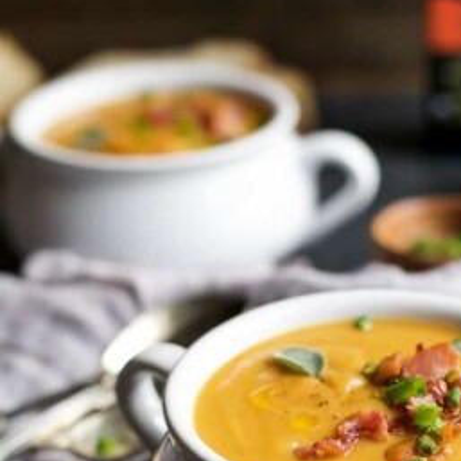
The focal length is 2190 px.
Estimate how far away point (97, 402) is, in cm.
80.5
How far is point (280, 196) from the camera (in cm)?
91.2
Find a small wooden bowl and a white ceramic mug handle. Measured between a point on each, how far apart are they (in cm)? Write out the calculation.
Small wooden bowl: pixel (447, 225), depth ≈ 95.1 cm
White ceramic mug handle: pixel (354, 178), depth ≈ 93.1 cm
Gap in the image plane ≈ 4.5 cm
Depth gap = 95.1 − 93.1 = 2.0 cm
Distance = √(gap in the image plane² + depth gap²) = √(4.5² + 2.0²) = 4.9 cm
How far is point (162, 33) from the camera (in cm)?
132.0
